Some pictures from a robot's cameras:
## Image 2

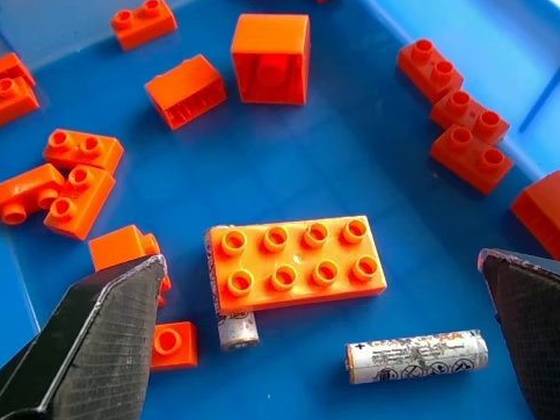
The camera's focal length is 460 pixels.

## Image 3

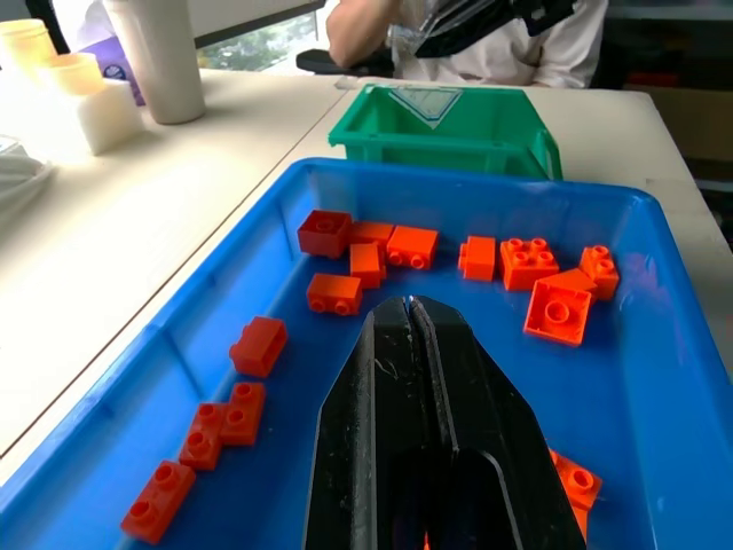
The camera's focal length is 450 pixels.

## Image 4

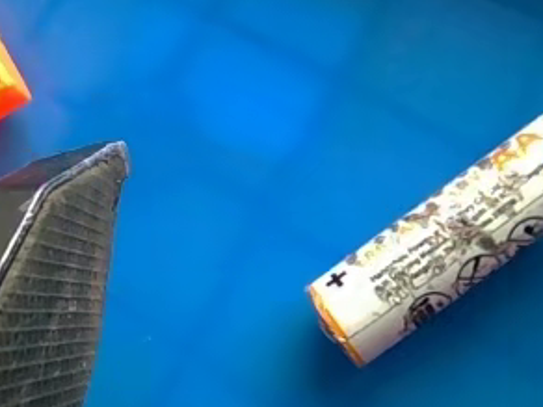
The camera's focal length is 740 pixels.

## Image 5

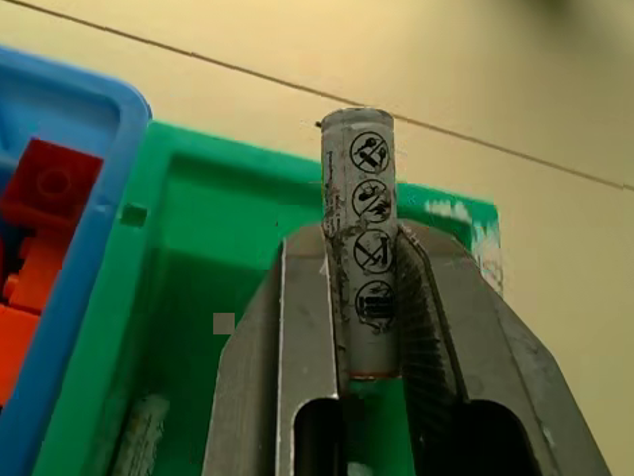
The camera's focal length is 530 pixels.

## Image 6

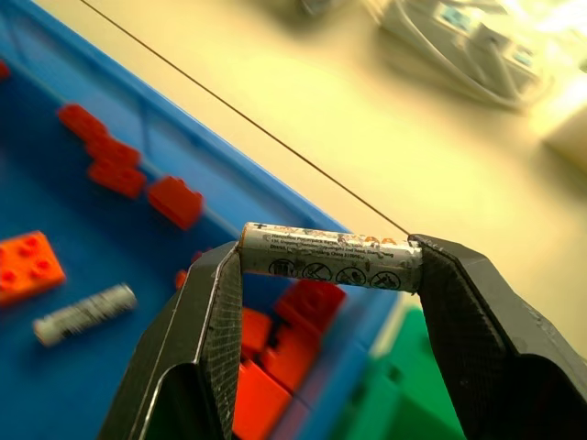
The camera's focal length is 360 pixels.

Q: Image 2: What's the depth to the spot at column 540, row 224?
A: ~173 mm.
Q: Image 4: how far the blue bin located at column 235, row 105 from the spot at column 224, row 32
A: ~13 mm.
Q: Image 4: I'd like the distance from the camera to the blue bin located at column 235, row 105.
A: ~121 mm.
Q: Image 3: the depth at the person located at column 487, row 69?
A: ~841 mm.
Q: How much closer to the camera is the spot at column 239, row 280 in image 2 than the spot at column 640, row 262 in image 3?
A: 82 mm.
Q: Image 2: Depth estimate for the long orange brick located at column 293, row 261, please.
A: ~165 mm.
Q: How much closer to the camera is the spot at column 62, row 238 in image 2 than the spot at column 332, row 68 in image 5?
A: 100 mm.
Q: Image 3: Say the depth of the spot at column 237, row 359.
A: ~240 mm.
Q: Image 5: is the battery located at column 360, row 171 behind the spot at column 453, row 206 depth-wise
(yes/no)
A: No.
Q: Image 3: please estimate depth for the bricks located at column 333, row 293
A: ~270 mm.
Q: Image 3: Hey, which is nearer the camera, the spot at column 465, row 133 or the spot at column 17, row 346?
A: The spot at column 17, row 346.
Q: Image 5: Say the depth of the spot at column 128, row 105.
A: ~163 mm.
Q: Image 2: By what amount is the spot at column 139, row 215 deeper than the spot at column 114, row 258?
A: ~27 mm.
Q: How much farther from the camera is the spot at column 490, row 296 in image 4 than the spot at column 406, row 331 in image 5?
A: 29 mm.
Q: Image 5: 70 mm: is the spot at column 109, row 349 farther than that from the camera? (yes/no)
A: Yes.
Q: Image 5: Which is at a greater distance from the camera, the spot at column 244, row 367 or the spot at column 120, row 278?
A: The spot at column 120, row 278.
